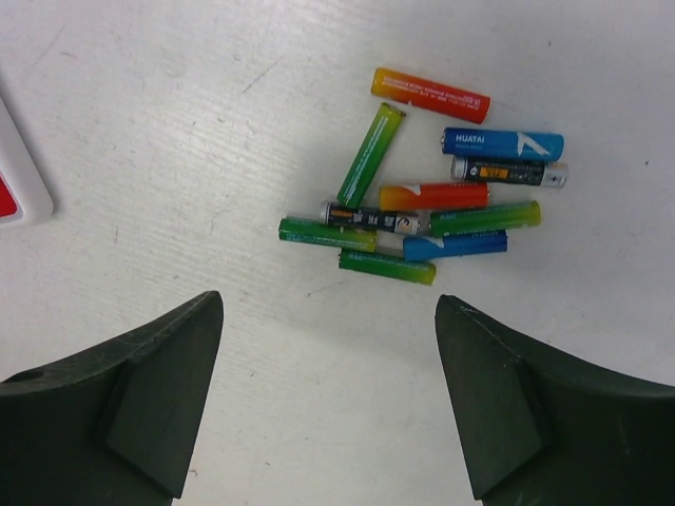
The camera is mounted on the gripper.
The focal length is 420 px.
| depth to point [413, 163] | 170 mm |
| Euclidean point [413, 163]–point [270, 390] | 156 mm |
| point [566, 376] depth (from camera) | 75 mm |
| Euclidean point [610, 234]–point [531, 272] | 34 mm |
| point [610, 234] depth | 171 mm |
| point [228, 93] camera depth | 168 mm |
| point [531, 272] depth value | 185 mm |
